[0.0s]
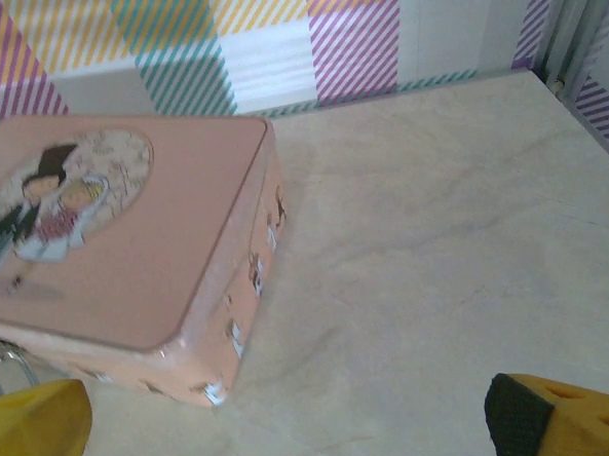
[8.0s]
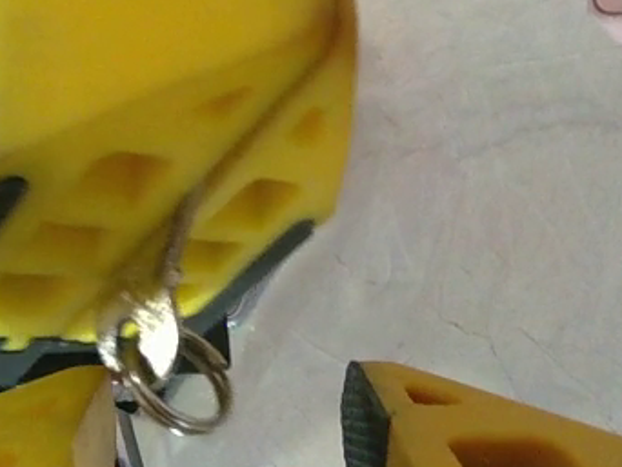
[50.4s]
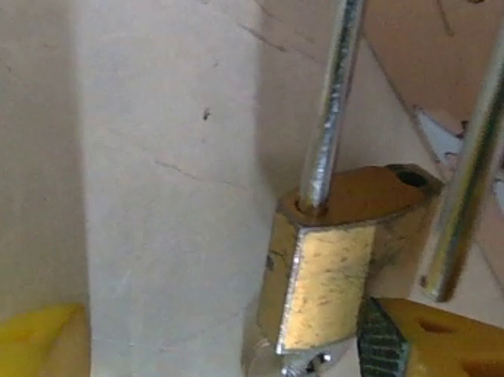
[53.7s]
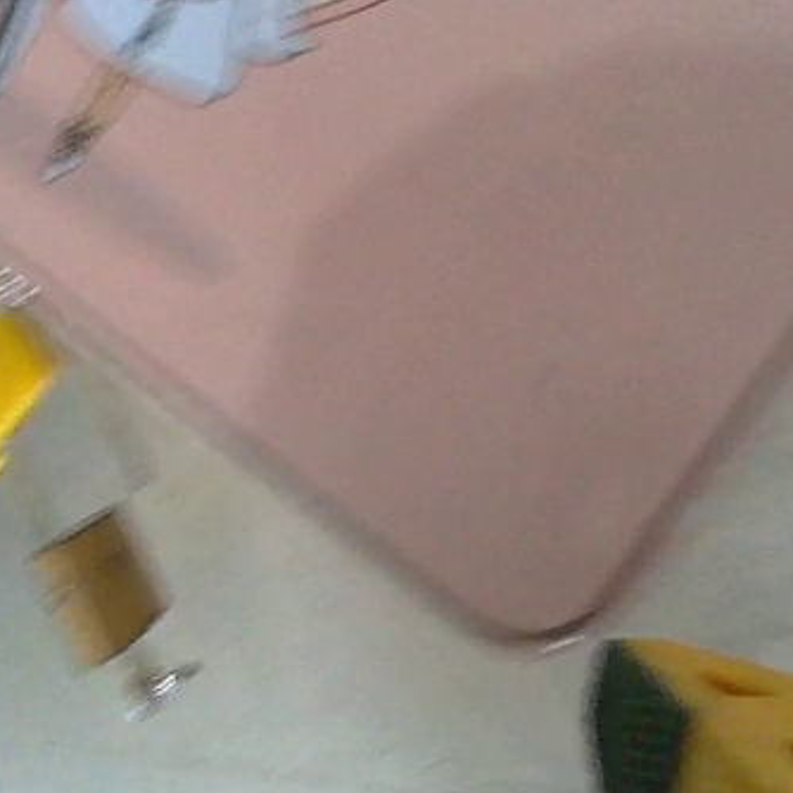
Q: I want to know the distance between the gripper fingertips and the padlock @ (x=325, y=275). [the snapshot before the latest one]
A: 0.020 m
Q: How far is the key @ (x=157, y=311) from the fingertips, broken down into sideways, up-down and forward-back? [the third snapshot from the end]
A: left 0.009 m, then up 0.014 m, then forward 0.001 m
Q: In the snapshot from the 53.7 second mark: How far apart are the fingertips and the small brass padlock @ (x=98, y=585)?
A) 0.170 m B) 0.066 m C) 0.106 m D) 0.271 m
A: C
